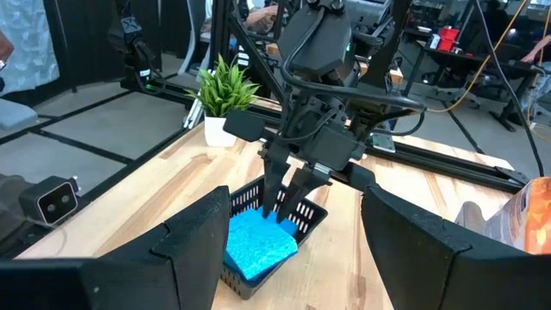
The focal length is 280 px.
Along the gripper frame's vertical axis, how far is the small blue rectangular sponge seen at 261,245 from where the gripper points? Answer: down 14.5 cm
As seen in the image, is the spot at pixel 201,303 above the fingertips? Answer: no
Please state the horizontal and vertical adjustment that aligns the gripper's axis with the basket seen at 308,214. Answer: right 3.6 cm; down 15.8 cm
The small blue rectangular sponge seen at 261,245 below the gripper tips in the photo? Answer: yes
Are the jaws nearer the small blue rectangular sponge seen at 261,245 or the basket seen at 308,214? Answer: small blue rectangular sponge
